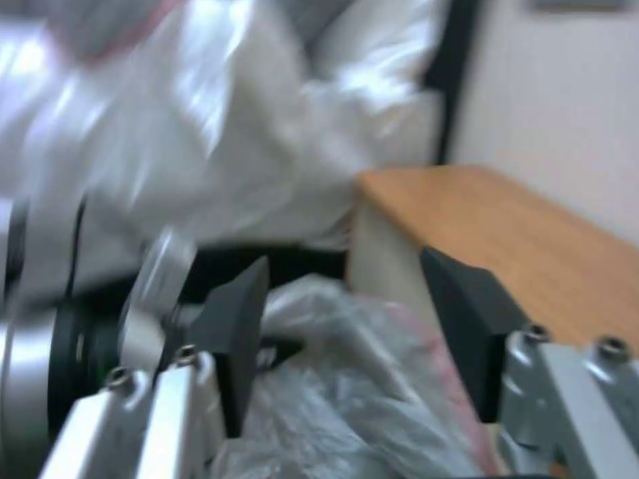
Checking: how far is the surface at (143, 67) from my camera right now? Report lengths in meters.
0.419 m

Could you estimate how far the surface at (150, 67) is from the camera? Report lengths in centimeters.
42.0 cm

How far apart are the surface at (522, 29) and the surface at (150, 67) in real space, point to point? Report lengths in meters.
0.633 m

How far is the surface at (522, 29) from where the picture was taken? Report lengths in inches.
23.9 in

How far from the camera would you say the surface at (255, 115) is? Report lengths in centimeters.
40.9 cm

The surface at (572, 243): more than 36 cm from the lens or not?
yes

